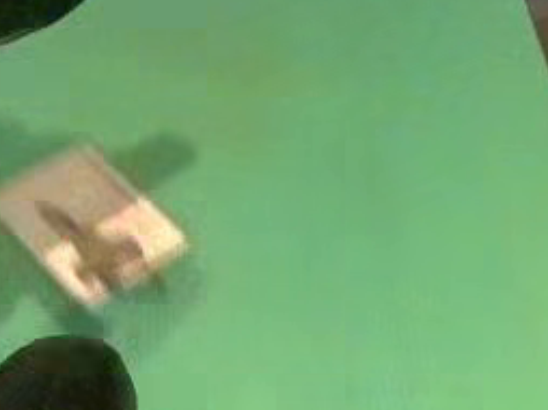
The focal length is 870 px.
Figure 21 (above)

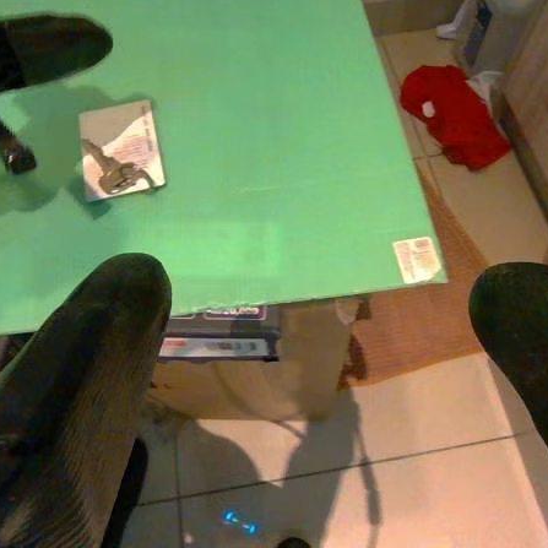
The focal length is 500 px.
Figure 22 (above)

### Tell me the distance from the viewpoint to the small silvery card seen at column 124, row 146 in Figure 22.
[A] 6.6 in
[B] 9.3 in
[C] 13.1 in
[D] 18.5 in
[C]

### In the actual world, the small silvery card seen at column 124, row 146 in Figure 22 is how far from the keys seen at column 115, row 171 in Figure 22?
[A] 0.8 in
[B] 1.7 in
[A]

